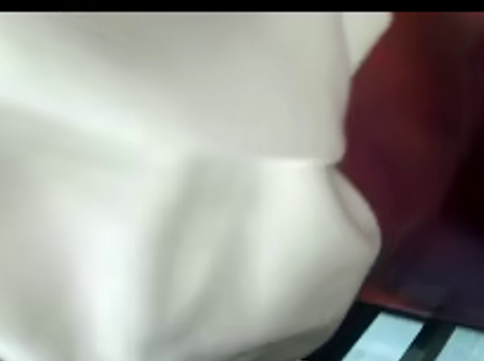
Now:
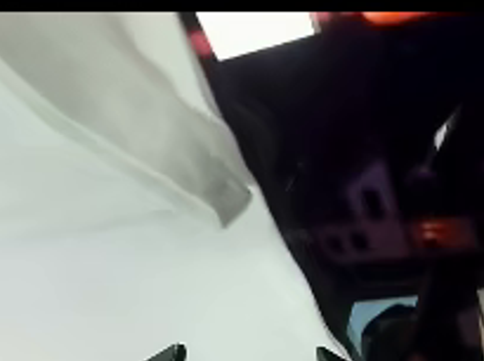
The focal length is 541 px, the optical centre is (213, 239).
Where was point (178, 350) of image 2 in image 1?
on the gripper
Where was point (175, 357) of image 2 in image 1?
on the gripper
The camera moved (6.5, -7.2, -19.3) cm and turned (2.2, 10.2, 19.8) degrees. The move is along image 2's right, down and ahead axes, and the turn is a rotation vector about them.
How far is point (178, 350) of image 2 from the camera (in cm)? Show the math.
Match in image 1: it moves with the camera, so can't triangulate
Depth by eye ≈ 18.7 cm
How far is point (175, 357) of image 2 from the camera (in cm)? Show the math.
Match in image 1: it moves with the camera, so can't triangulate
Depth by eye ≈ 17.9 cm
